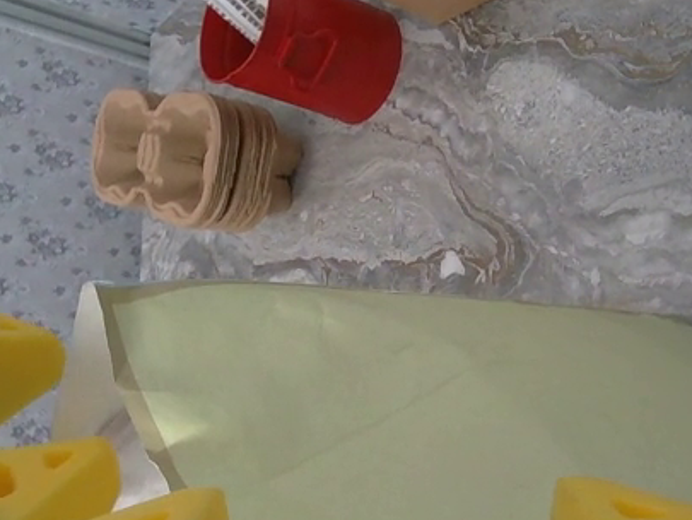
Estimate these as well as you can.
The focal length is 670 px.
**Question:** Which sits further from the lens, the point at column 448, row 12 or the point at column 40, row 151?
**Answer:** the point at column 40, row 151

**Question:** Give me the depth of the point at column 513, row 194. In m, please.
**Answer:** 0.396 m

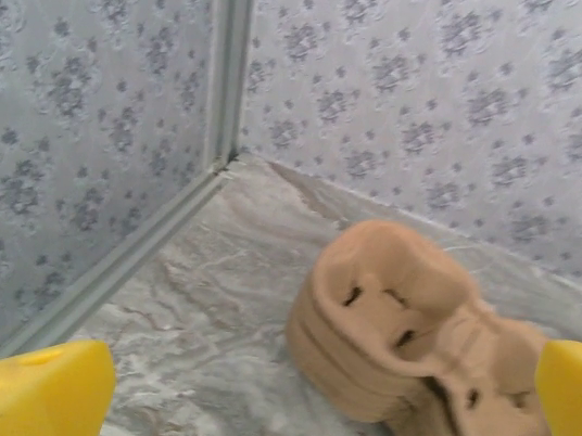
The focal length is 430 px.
**Question:** Which sits further from the lens, the point at column 452, row 236 or the point at column 66, row 192?
**Answer:** the point at column 452, row 236

**Question:** Give me the depth of the point at column 265, row 284. In m, please.
**Answer:** 0.433 m

